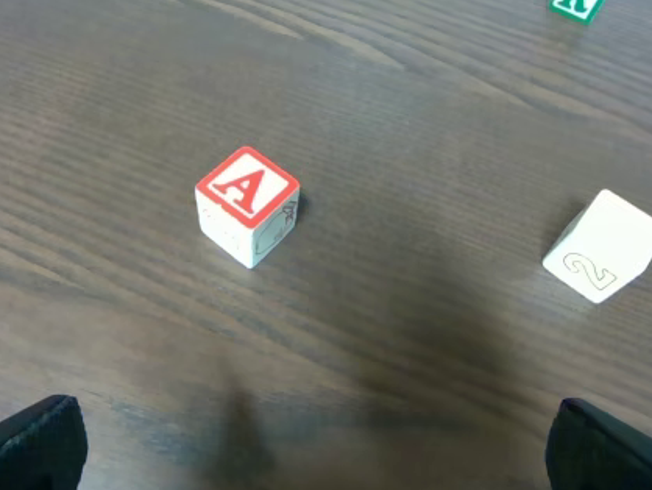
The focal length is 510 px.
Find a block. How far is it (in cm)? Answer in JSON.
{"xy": [601, 253], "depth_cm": 20.2}
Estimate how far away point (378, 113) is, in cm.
26.6
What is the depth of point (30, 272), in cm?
20.1
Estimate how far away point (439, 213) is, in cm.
23.7
